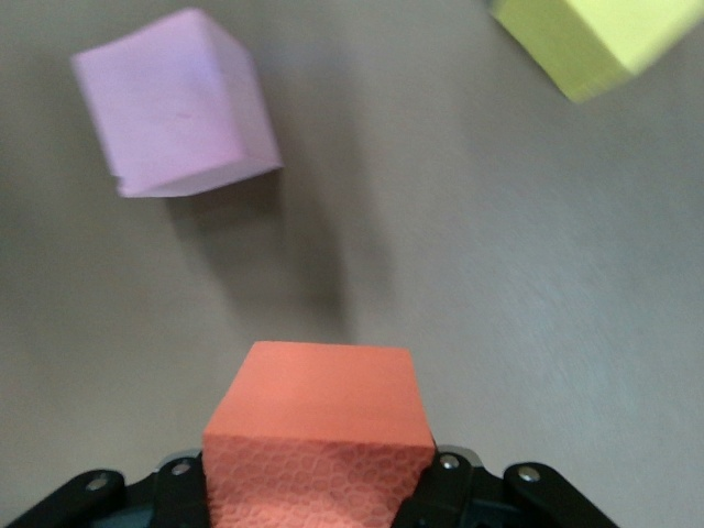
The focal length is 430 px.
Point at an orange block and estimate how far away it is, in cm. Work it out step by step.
Position in the image: (319, 439)
Endpoints: (204, 435), (430, 435)
Size in the image = 430 − 204 = 226 px
Actual size ≈ 5.8 cm
Distance = focal length × actual size / size in the image = 430 × 5.8 / 226 = 11.0 cm
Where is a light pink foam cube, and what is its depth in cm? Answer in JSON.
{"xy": [172, 92], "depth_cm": 17.7}
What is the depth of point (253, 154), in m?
0.19
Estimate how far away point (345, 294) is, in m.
0.25
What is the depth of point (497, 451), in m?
0.26
